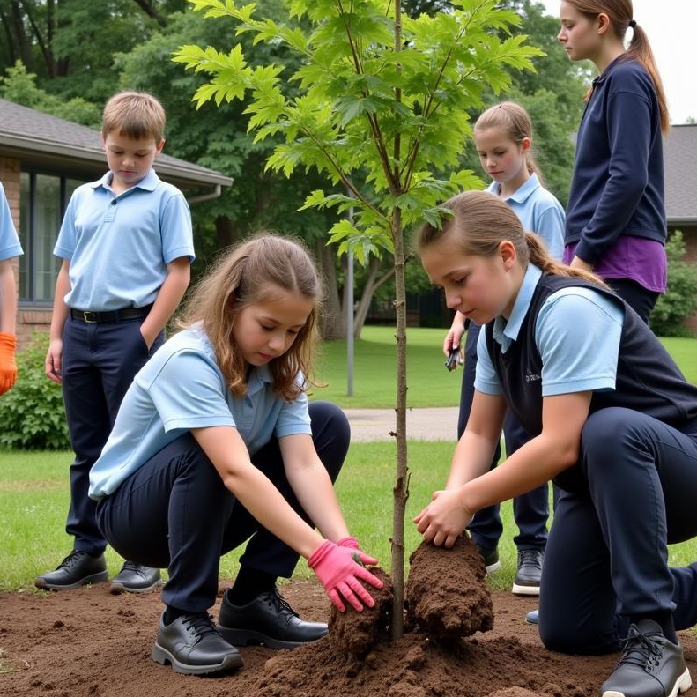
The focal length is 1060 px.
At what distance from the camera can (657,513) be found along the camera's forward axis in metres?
3.07

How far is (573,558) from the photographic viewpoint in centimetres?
342

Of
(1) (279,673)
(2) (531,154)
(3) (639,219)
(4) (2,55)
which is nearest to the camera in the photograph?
(1) (279,673)

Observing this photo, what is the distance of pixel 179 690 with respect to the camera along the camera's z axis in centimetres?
317

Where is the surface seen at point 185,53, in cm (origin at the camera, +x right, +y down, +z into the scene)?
(-47, -85, 304)

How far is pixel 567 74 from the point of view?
30825 mm

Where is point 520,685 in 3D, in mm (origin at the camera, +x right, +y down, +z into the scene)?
(488, 957, 3009)

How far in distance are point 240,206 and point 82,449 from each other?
19755mm

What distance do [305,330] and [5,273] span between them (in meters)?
2.14

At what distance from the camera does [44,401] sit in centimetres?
1154

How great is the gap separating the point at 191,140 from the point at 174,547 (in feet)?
68.3

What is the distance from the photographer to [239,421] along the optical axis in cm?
348

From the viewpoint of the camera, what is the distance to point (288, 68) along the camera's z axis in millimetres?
22405

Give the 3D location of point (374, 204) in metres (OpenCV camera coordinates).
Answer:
(0.08, -0.45, 3.33)

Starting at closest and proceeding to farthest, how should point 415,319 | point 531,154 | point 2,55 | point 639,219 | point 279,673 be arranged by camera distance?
point 279,673
point 639,219
point 531,154
point 2,55
point 415,319

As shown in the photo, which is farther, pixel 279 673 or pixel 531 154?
pixel 531 154

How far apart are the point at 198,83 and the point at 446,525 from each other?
21437mm

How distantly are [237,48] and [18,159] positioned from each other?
1428 cm

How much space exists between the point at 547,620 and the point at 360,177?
19.6m

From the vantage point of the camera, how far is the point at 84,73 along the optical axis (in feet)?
98.6

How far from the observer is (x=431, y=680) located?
2910 mm

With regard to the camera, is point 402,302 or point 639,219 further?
point 639,219

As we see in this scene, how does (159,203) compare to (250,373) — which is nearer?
(250,373)
